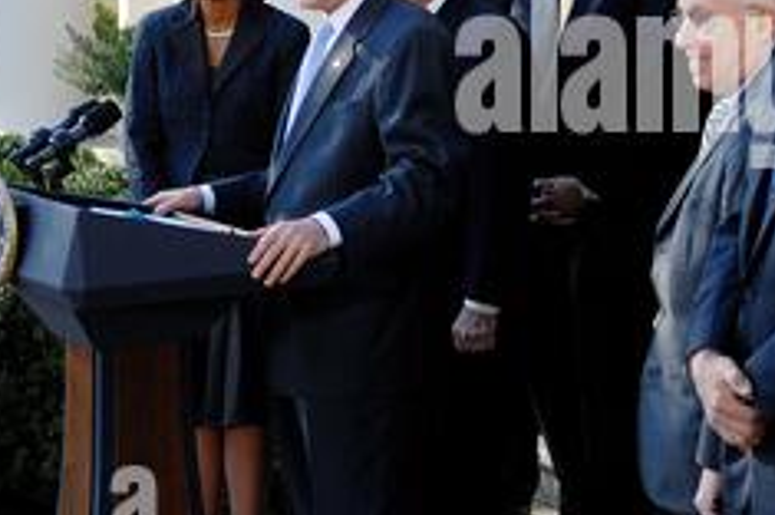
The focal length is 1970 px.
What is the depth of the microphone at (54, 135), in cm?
527.7
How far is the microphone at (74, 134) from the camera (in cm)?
523.8
